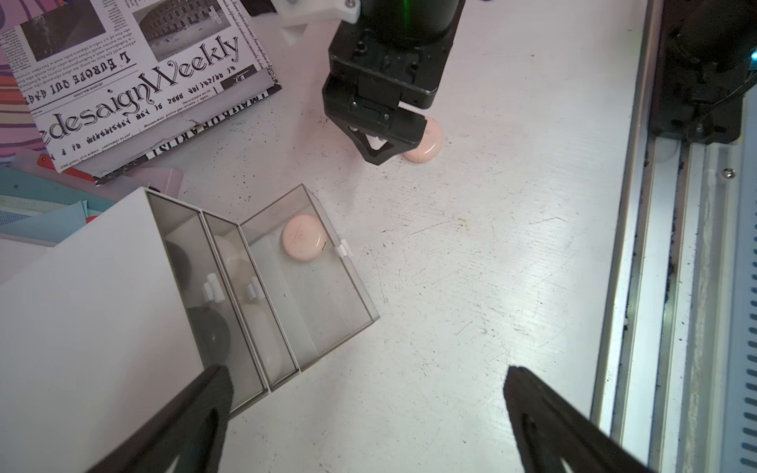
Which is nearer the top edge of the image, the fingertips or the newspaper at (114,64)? the newspaper at (114,64)
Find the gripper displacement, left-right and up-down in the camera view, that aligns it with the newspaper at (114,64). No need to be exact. left by 12 in, up by 4 in
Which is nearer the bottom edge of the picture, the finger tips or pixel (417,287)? the finger tips
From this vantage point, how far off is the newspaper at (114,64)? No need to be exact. 12 in
